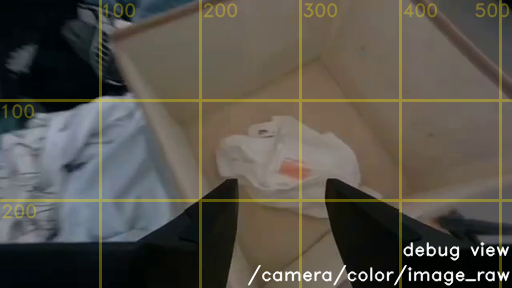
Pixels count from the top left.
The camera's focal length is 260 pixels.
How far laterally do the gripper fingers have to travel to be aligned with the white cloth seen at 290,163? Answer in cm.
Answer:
right by 3cm
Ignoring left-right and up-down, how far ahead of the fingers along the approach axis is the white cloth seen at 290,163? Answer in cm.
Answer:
24cm
